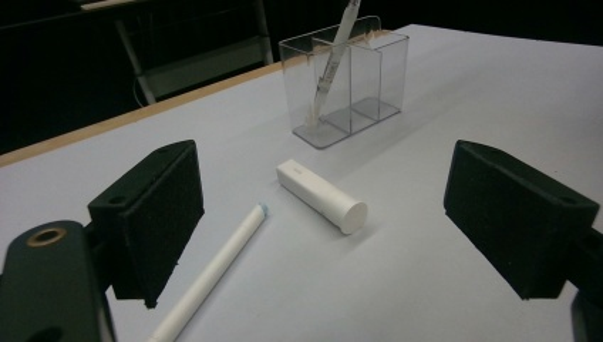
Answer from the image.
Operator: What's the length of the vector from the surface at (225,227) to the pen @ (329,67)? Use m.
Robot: 0.168 m
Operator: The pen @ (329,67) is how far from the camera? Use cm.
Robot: 28.2 cm
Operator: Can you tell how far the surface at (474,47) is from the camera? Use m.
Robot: 0.527 m
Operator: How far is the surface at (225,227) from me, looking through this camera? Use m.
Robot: 0.254 m
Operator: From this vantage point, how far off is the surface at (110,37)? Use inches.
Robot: 58.6 in
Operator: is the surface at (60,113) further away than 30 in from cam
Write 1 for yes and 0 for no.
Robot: 1
